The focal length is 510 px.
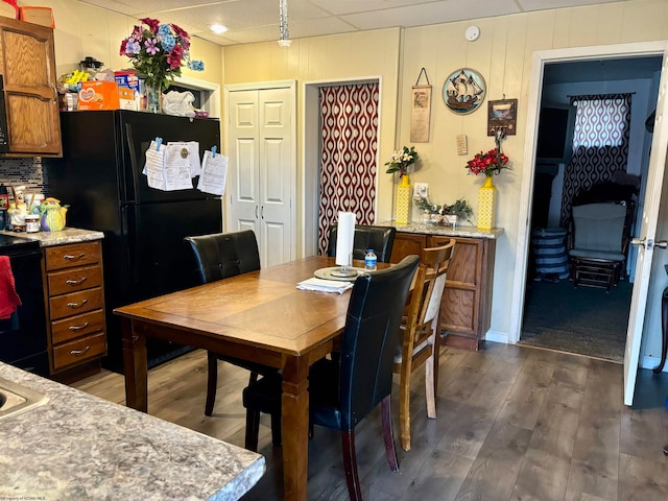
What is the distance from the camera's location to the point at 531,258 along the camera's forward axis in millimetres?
6086

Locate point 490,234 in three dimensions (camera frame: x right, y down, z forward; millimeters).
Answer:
(1086, -113, 3551)

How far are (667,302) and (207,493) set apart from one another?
3.28 metres

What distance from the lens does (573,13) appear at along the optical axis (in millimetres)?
3428

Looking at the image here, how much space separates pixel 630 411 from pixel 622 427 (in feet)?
0.77

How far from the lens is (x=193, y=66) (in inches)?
141

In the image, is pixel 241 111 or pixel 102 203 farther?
pixel 241 111

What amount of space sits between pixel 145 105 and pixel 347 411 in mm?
2406

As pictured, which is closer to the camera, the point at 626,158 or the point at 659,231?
the point at 659,231

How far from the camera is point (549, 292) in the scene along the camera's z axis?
216 inches

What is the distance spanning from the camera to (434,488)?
6.95 ft

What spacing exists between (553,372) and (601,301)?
2179 mm

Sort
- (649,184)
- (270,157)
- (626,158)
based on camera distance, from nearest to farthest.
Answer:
(649,184) < (270,157) < (626,158)

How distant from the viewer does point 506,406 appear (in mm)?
2863

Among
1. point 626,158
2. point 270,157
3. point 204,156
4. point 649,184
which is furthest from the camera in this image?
point 626,158

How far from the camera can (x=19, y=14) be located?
9.64 ft

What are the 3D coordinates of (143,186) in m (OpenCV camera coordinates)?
(-1.18, -0.40, 3.15)

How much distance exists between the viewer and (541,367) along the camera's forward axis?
343cm

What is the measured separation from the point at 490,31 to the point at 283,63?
1.76 metres

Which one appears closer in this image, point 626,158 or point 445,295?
point 445,295

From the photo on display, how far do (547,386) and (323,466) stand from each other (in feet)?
5.30

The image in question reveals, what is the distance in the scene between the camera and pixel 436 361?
278 centimetres

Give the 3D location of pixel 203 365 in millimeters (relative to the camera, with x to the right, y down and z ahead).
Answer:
(-872, 768, 3396)
